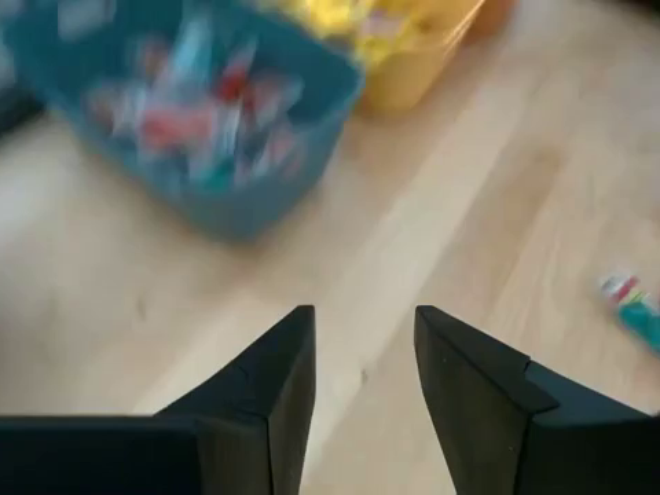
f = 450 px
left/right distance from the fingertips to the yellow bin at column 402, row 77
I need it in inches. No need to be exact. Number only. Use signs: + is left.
-2
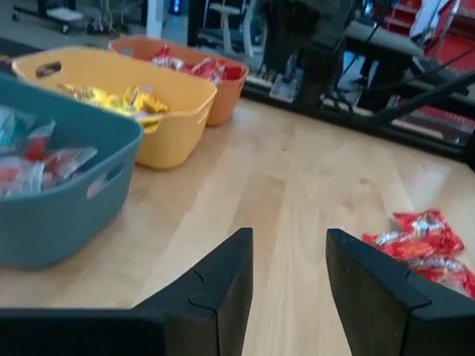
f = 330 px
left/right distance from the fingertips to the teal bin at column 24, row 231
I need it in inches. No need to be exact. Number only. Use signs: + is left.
6
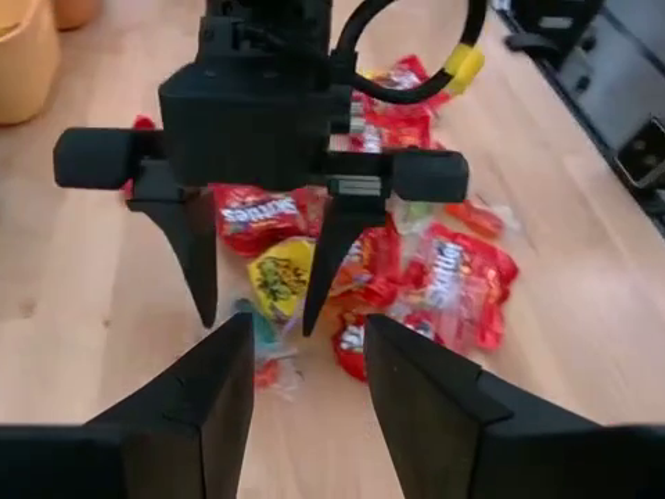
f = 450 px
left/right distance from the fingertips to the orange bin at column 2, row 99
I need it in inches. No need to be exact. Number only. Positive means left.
9
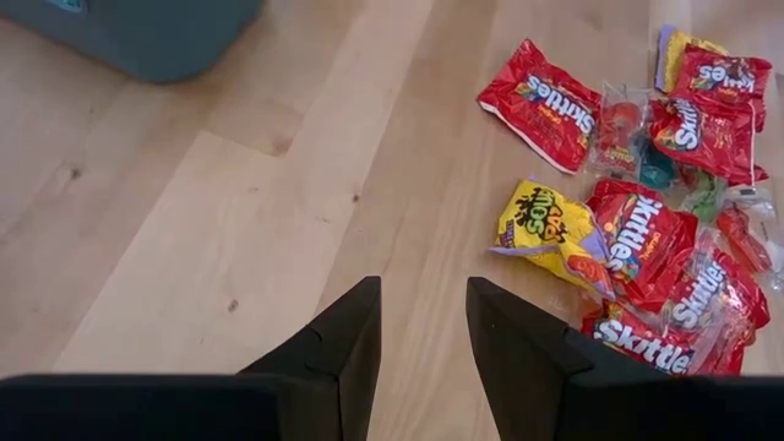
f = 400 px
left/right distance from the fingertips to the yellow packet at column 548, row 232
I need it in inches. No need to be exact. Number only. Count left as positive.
-3
